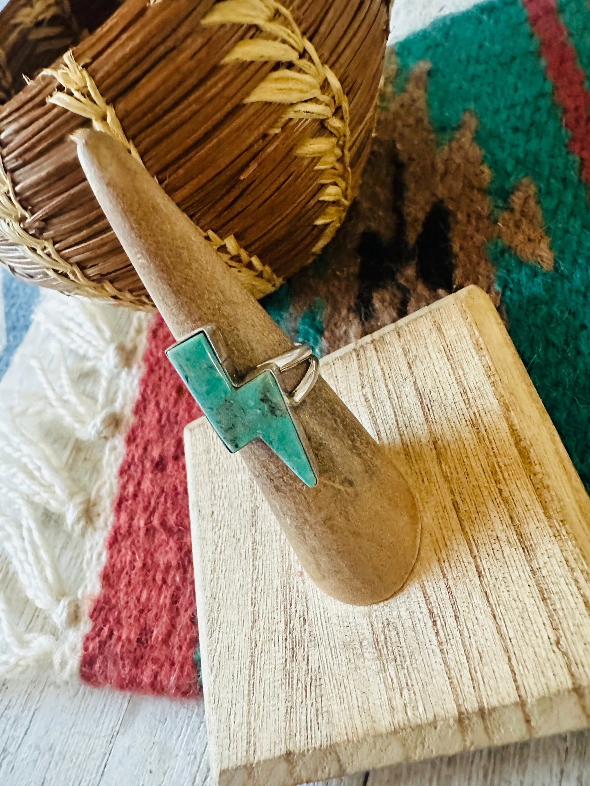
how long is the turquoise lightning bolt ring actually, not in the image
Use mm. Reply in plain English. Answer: Best guess, 27 millimetres.
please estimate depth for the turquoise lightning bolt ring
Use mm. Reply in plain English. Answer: About 122 millimetres from the camera.
